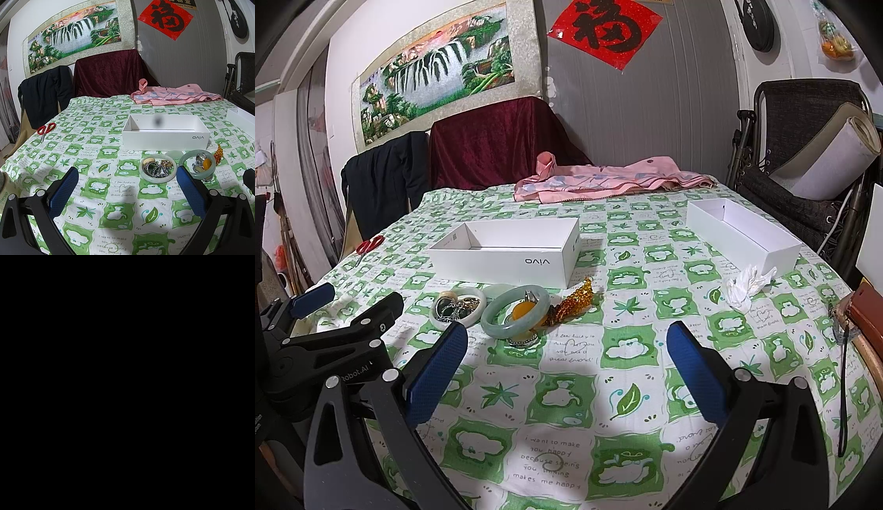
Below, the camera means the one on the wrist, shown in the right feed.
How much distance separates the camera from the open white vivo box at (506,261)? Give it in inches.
10.2in
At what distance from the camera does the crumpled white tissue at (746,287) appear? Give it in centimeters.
20.2cm
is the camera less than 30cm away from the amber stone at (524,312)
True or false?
true
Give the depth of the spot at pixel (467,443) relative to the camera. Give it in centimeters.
11.2cm
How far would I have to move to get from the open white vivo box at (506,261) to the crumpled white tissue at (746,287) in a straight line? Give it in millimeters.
262mm
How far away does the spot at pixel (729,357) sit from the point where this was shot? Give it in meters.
0.147m
